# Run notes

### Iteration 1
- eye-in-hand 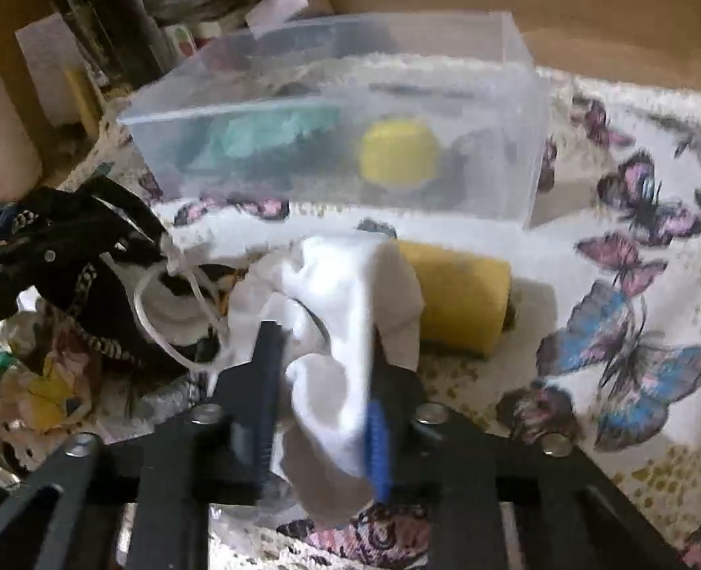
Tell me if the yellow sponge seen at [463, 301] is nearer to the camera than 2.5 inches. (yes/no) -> No

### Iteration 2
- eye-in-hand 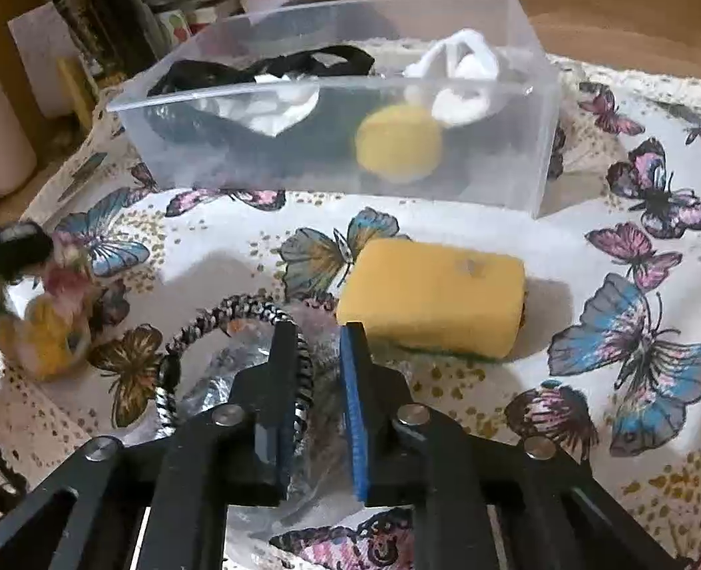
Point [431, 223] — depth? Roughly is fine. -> 8 inches
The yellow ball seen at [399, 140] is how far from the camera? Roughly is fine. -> 8 inches
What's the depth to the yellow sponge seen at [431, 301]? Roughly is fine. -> 5 inches
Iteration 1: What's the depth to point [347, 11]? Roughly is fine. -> 15 inches
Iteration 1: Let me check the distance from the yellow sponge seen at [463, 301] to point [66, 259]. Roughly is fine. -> 6 inches
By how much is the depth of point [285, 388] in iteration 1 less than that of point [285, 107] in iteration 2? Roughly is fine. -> 4 inches
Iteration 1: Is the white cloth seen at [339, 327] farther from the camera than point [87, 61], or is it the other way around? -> Point [87, 61]
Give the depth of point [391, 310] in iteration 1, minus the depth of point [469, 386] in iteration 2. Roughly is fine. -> -1 inch
